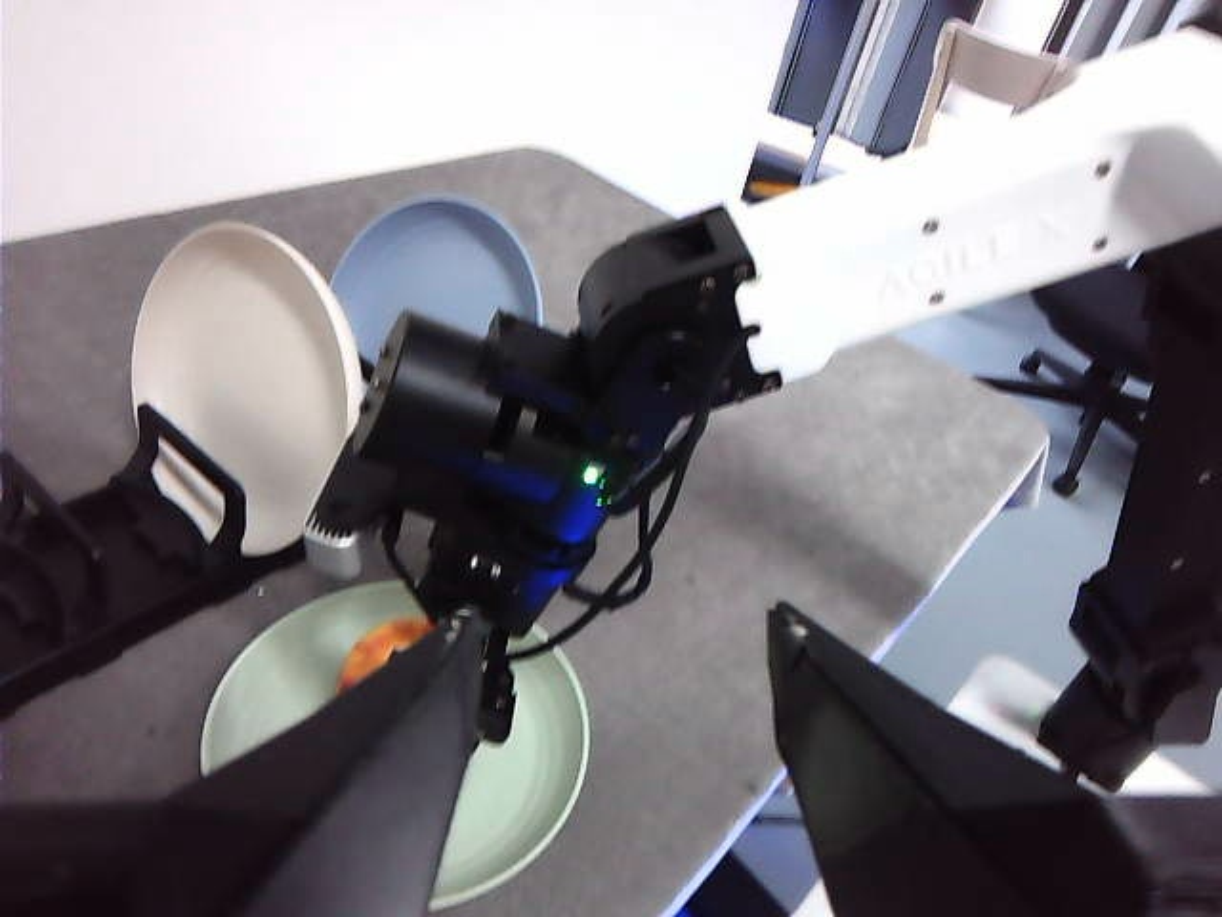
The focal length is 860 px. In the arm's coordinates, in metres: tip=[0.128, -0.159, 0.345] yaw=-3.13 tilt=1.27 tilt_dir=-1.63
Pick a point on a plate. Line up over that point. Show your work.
Plate: at (520, 791)
Going straight down, the gripper lands: below the picture
Offset right in the picture: about 0.014 m
Offset up in the picture: about 0.174 m
Picture right, in the arm's axes = (cos(yaw), sin(yaw)) = (cos(-3.13), sin(-3.13)) = (-1.000, -0.012)
Picture up, in the arm's axes = (-sin(yaw), cos(yaw)) = (0.012, -1.000)
Move = offset right * picture right + offset up * picture up = 0.014 * (-1.000, -0.012) + 0.174 * (0.012, -1.000) = (-0.012, -0.174) m
New position = tip + move = (0.128, -0.159) + (-0.012, -0.174) = (0.116, -0.333) m
Length of the move = sqrt((-0.012)^2 + (-0.174)^2) = 0.174 m
Lined up already (within 0.02 m)? 0.174 >= 0.02, so no
